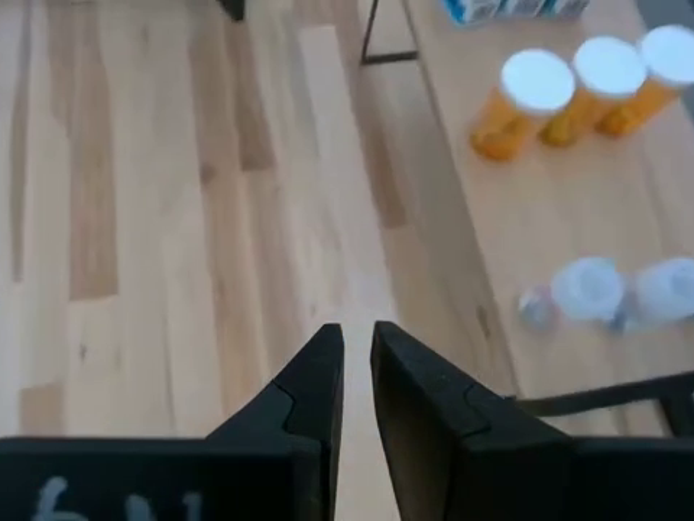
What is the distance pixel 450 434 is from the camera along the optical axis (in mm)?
62

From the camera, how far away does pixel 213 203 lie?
0.478 m

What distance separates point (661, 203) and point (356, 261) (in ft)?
0.829

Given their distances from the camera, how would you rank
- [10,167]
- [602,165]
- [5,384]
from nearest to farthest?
[602,165] < [5,384] < [10,167]

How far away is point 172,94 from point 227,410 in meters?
0.346

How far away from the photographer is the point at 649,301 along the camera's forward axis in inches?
11.02

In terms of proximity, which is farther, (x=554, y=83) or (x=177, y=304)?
(x=177, y=304)

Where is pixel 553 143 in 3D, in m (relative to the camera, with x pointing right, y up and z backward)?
(0.153, 0.087, -0.363)

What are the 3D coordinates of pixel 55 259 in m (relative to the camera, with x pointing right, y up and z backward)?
(-0.285, 0.001, -0.439)

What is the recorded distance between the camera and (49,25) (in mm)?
529

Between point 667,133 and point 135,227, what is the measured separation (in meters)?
0.471

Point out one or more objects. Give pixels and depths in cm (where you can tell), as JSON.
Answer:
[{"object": "orange bottles", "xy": [576, 89], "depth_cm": 31.6}, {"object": "clear bottles", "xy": [662, 288]}]

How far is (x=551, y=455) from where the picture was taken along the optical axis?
4.1cm

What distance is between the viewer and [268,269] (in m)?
0.461

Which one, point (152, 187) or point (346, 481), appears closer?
point (346, 481)

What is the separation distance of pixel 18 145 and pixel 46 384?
0.257 m

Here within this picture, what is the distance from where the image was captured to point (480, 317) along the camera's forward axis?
1.541ft

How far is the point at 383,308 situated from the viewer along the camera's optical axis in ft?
1.513
